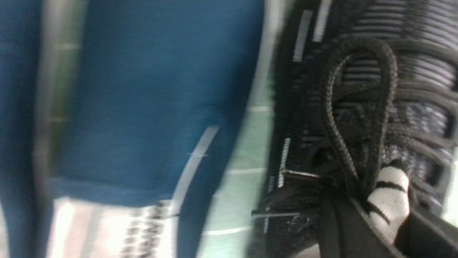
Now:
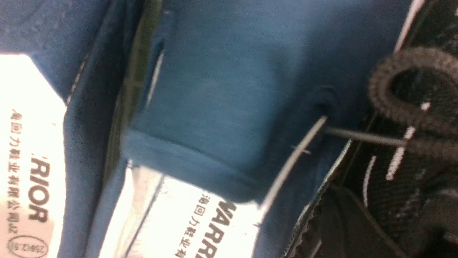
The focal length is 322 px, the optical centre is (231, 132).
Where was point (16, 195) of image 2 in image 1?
out of view
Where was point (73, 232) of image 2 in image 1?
out of view
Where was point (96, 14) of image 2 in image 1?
out of view
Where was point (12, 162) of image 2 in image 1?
out of view
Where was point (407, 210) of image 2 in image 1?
on the gripper
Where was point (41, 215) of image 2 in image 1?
out of view
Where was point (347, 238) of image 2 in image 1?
on the gripper
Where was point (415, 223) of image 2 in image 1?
on the gripper
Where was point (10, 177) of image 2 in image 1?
out of view
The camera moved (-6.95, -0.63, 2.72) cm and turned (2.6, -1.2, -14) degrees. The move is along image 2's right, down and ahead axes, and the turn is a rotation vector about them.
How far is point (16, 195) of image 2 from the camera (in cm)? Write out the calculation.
Same point in image 1: out of view, so can't triangulate
Estimated depth ≈ 14.1 cm
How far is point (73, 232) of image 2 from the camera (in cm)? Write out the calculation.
Same point in image 1: out of view, so can't triangulate
Estimated depth ≈ 14.0 cm
